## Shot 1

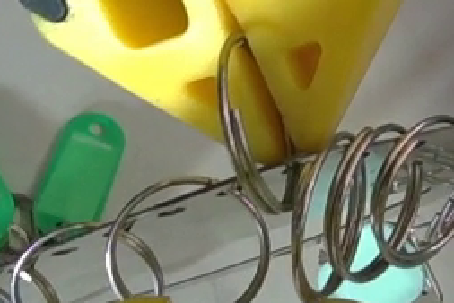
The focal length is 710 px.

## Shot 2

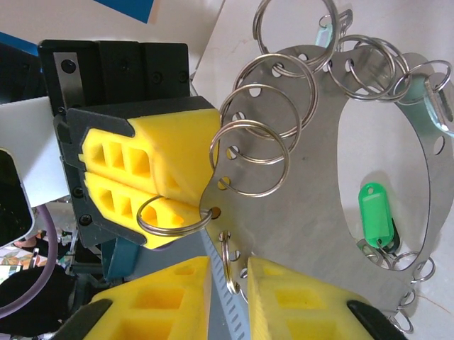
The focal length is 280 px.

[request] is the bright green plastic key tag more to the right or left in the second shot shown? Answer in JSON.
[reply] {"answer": "right"}
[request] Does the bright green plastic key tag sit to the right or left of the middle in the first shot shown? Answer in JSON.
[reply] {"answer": "left"}
